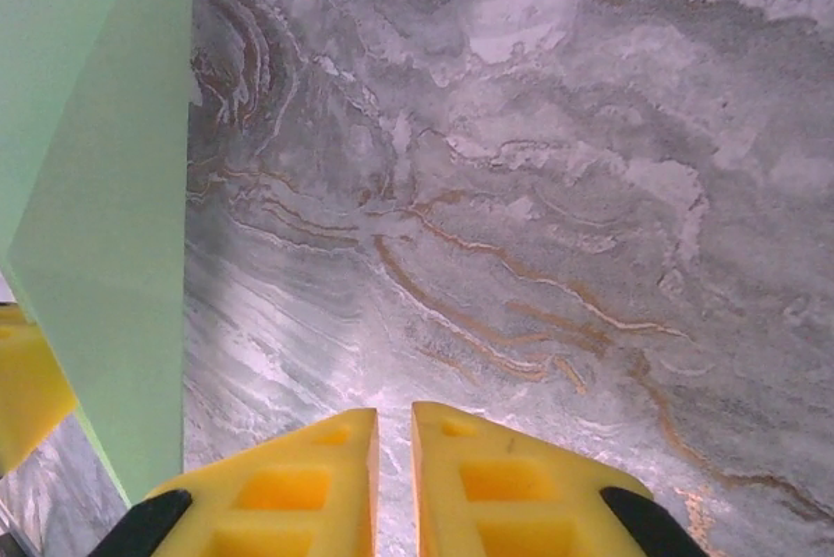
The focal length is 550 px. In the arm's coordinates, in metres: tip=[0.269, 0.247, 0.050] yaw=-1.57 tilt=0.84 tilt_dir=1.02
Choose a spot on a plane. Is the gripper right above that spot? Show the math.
Plane: at (95, 240)
Going straight down, the gripper lands at: (503, 381)
Error right in the image: about -0.098 m
Error up in the image: about 0.031 m
Image right, in the arm's axes = (cos(yaw), sin(yaw)) = (cos(-1.57), sin(-1.57)) = (0.001, -1.000)
Image up, in the arm's axes = (-sin(yaw), cos(yaw)) = (1.000, 0.001)
Move = error right * image right + error up * image up = -0.098 * (0.001, -1.000) + 0.031 * (1.000, 0.001) = (0.031, 0.098) m
New position = tip + move = (0.269, 0.247) + (0.031, 0.098) = (0.300, 0.345) m
Length of the move = sqrt(0.031^2 + 0.098^2) = 0.103 m
Lined up (within 0.02 m)? 0.103 >= 0.02, so no
